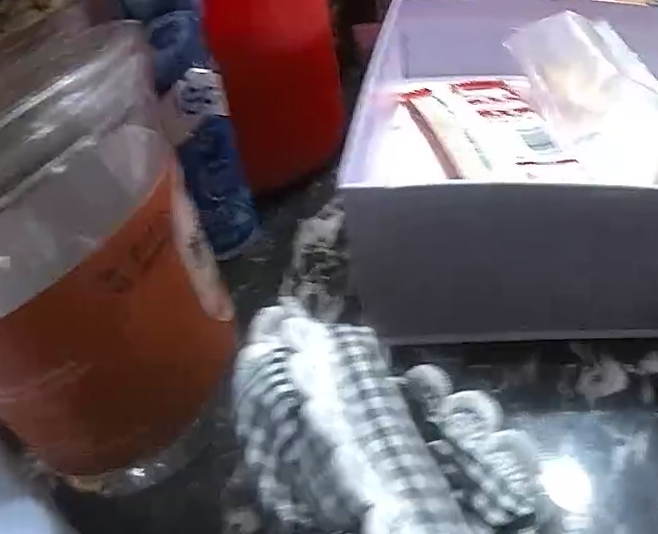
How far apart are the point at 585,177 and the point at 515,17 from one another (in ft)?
0.46

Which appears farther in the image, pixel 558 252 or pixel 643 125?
pixel 643 125

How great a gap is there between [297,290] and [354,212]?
0.07 metres

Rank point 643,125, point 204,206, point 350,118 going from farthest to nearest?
point 350,118 > point 643,125 > point 204,206

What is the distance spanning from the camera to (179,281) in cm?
13.8

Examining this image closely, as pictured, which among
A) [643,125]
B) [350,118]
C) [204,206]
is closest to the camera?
[204,206]

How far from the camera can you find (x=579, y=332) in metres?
0.16

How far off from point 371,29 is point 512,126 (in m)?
0.14

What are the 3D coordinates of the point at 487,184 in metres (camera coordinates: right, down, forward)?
(0.037, -0.021, 0.133)

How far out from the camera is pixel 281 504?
0.11 meters

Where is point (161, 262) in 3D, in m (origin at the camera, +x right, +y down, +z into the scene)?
(-0.040, -0.003, 0.131)

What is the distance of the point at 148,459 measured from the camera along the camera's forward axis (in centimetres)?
14.6

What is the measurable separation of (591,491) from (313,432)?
7.7cm

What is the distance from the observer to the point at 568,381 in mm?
150

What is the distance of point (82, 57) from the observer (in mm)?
108

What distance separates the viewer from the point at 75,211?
108 mm

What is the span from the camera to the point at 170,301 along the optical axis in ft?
0.44

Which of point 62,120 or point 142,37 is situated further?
point 142,37

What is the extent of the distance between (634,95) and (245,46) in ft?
0.59

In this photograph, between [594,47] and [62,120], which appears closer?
[62,120]

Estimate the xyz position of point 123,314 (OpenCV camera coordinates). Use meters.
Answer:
(-0.048, 0.008, 0.124)

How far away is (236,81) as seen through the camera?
218 millimetres
